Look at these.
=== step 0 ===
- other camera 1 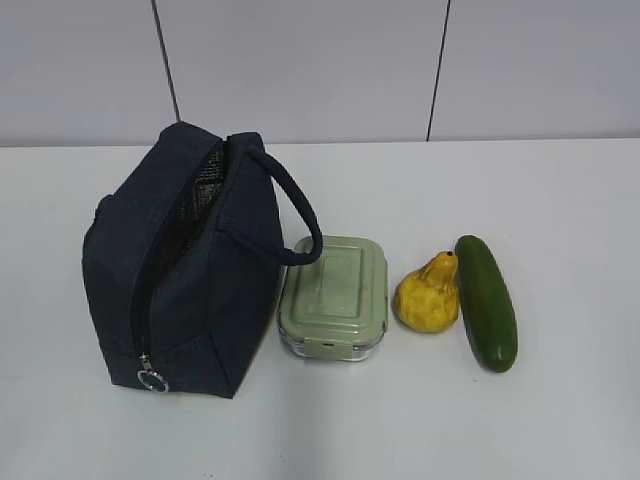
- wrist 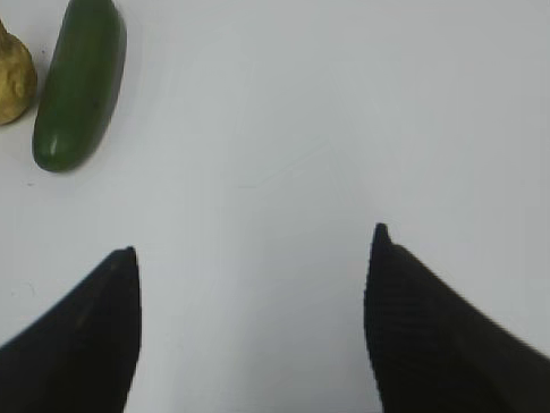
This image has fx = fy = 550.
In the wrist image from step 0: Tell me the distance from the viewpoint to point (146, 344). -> Roughly 33.2cm.
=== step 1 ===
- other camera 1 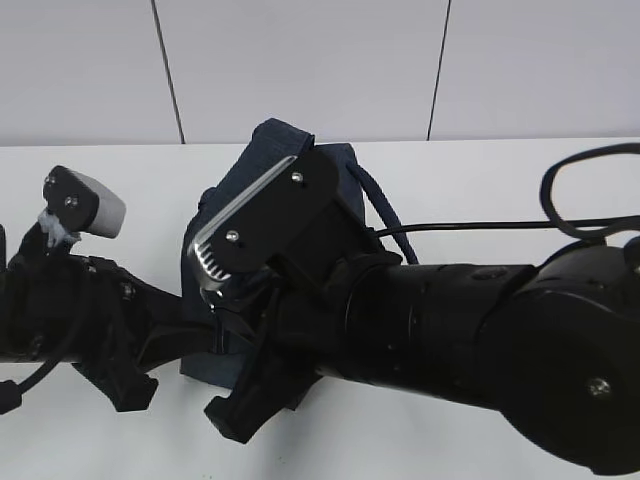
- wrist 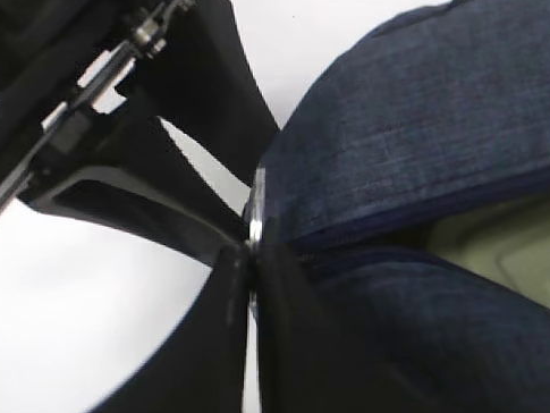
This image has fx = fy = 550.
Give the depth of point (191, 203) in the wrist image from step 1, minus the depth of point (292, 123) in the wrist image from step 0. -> -24.4cm.
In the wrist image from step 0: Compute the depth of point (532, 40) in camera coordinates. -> Roughly 45.3cm.
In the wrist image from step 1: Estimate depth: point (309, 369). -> Roughly 7.6cm.
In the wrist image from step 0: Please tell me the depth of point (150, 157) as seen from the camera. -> Roughly 40.1cm.
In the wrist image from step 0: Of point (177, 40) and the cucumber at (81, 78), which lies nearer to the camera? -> The cucumber at (81, 78).
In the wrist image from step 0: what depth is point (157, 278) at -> Roughly 35.3cm.
